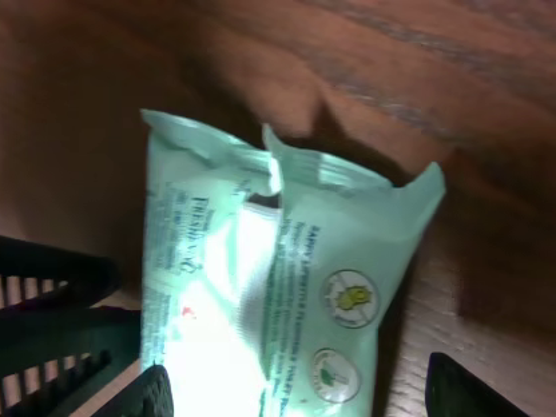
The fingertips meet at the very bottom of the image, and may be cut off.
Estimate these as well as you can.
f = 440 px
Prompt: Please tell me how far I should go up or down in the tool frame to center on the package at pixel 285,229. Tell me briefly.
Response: You'd move 2.9 centimetres up.

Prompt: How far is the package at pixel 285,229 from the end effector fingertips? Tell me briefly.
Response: I estimate 3.9 centimetres.

